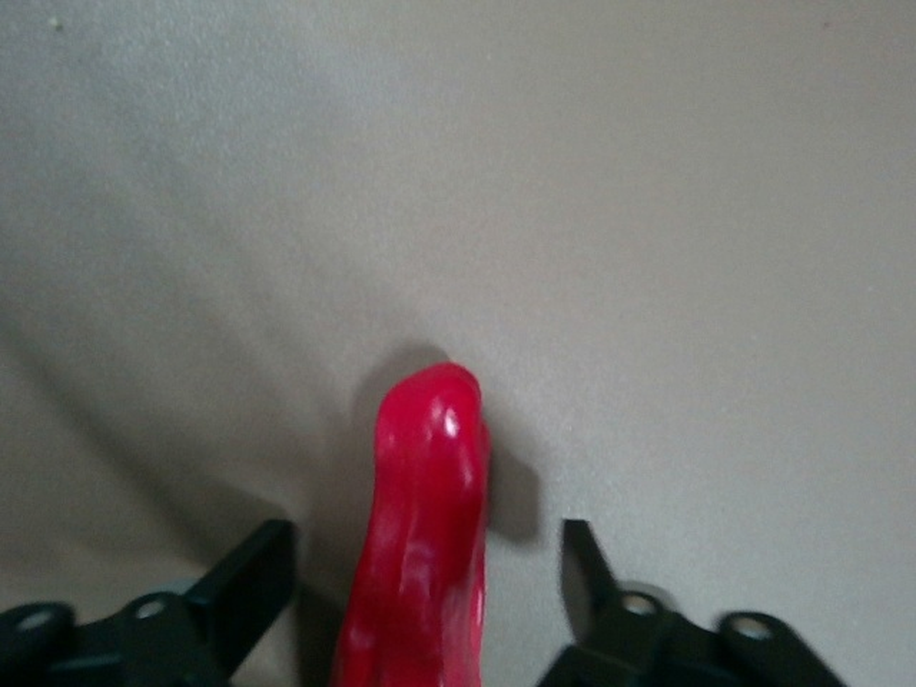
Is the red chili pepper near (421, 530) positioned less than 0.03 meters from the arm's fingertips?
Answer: No.
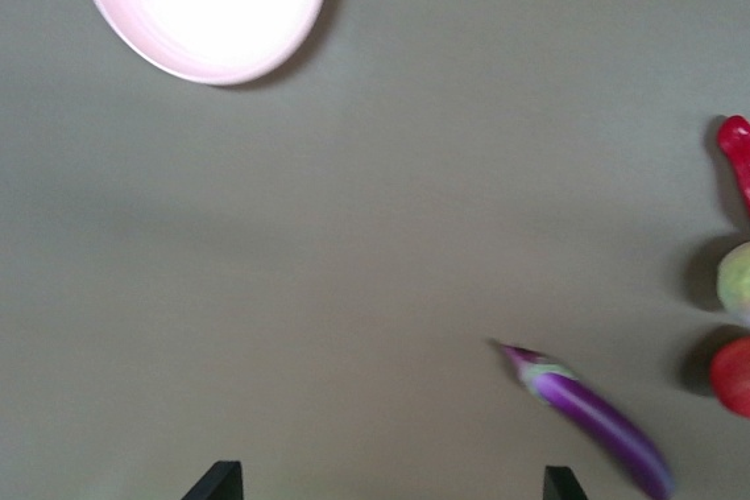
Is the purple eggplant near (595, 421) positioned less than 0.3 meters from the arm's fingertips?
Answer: No.
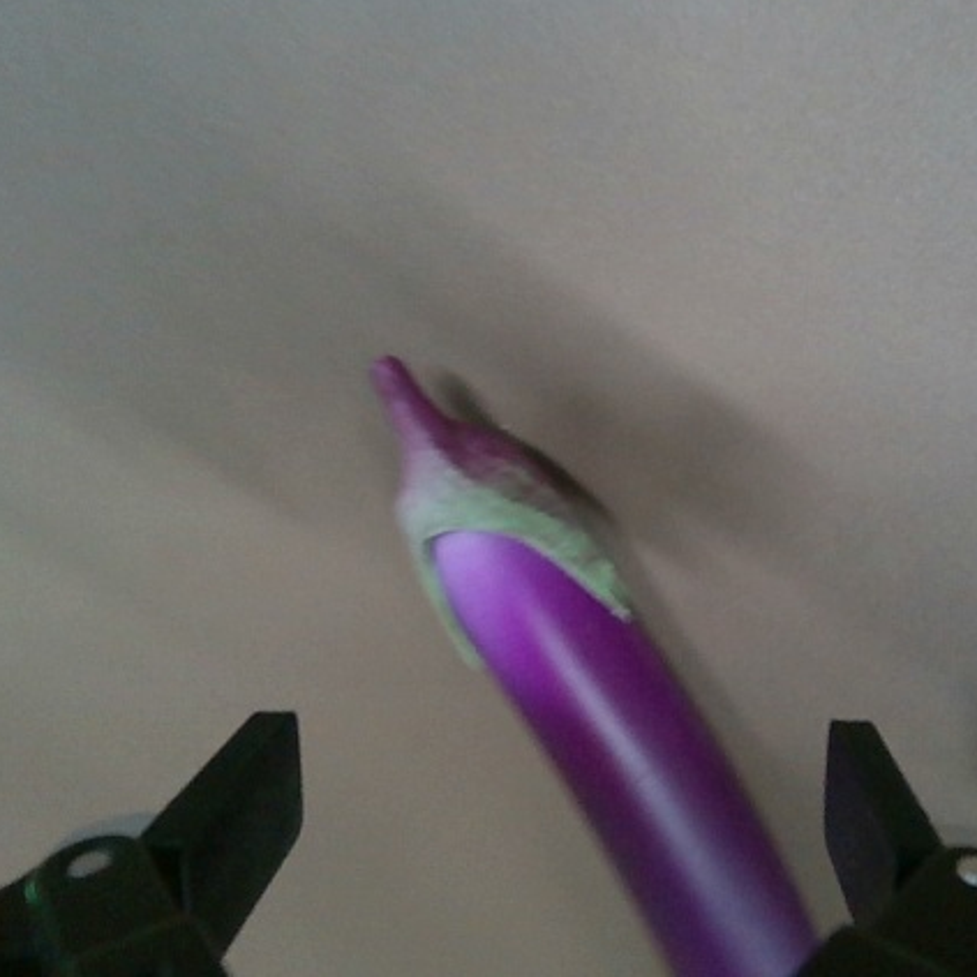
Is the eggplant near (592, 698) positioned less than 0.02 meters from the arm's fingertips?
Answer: No.
